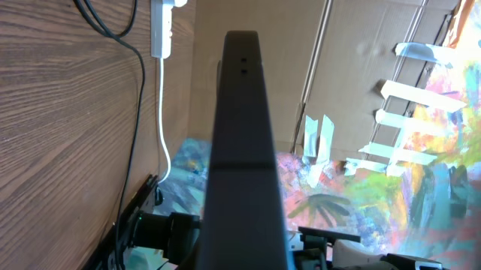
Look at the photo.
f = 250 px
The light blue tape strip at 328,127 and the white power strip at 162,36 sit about 27.8 in from each other.
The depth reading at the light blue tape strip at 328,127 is 37.6 in.
